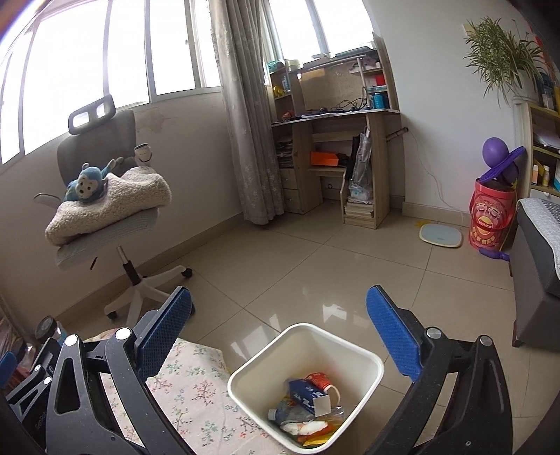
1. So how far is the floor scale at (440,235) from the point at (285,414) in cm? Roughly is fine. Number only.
117
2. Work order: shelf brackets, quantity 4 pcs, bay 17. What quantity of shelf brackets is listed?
4 pcs
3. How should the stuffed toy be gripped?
Gently, around its soft body.
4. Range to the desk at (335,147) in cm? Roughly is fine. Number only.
154
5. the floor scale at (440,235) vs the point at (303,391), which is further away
floor scale
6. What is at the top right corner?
It is a leafy green potted plant.
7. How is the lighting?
Bright daylight from the windows.
